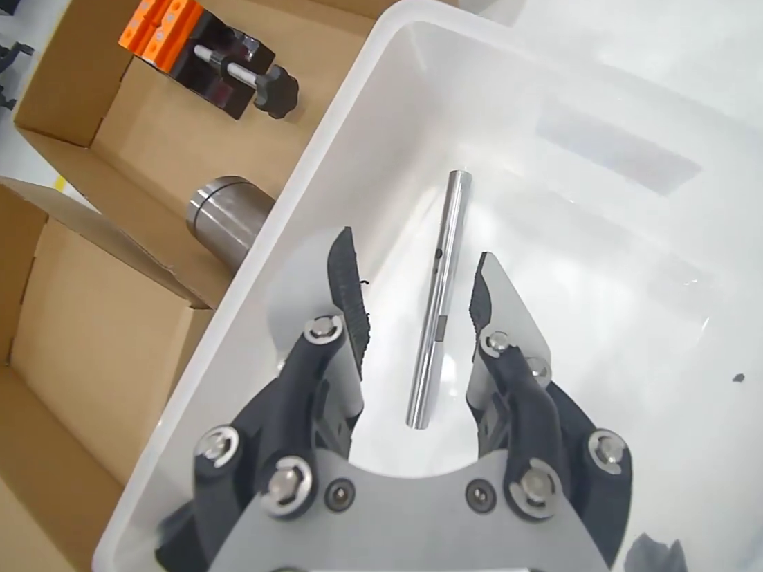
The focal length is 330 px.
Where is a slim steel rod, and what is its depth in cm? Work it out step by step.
Location: (438, 301)
Endpoints: (417, 429), (463, 171)
Apparent size = √((463 − 417)² + (429 − 171)²) = 262 px
Actual size ≈ 15.7 cm
Depth = focal length × actual size / apparent size = 330 × 15.7 / 262 = 19.8 cm
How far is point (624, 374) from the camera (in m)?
0.176
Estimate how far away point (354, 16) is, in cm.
24.1
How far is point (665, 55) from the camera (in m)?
0.185
